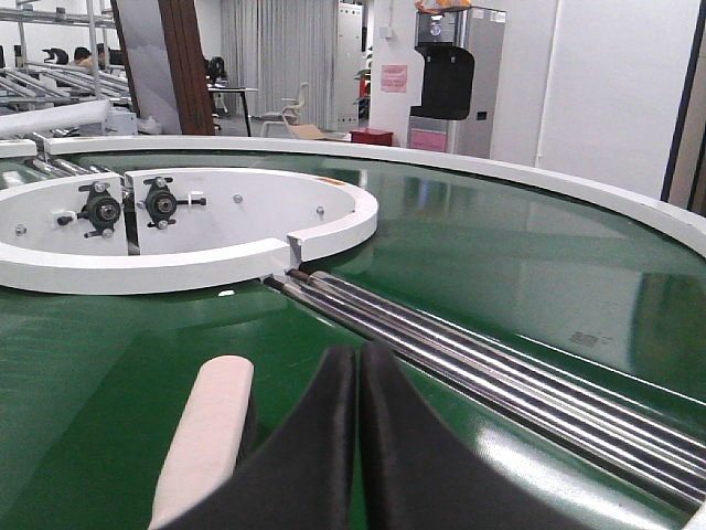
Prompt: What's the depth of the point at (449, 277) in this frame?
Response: 70.7cm

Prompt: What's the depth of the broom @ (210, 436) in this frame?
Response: 30.3cm

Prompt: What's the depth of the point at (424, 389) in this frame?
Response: 45.6cm

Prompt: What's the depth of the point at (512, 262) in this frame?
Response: 77.4cm

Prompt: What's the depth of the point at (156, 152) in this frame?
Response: 160.9cm

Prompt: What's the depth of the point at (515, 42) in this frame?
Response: 341.6cm

